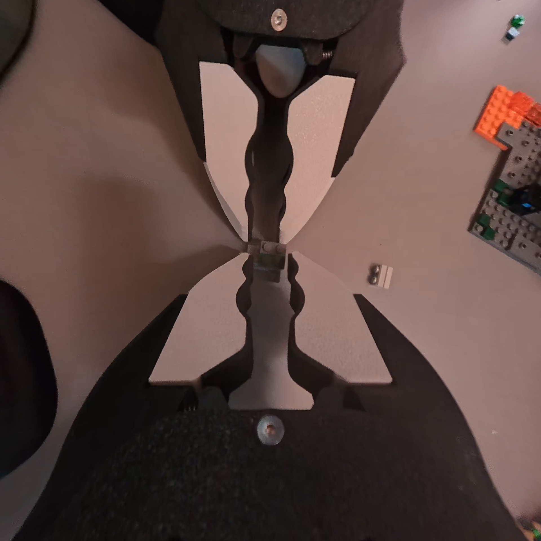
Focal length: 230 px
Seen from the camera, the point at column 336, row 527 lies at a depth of 1.5in.
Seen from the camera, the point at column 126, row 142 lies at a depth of 6.3in.
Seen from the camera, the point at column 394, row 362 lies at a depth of 2.7in.
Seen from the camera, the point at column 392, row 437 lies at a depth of 1.9in.
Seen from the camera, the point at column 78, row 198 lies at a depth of 6.1in.
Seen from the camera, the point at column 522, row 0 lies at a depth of 8.1in.
